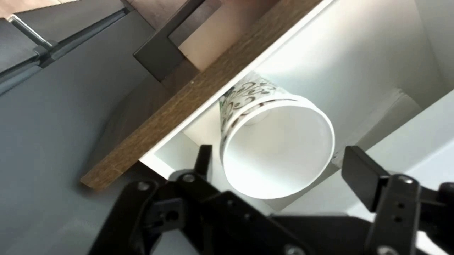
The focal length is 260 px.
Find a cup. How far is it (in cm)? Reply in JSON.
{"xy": [276, 148], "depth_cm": 24.2}
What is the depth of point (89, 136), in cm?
26.8
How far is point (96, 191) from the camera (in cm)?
22.7
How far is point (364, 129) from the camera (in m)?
0.349
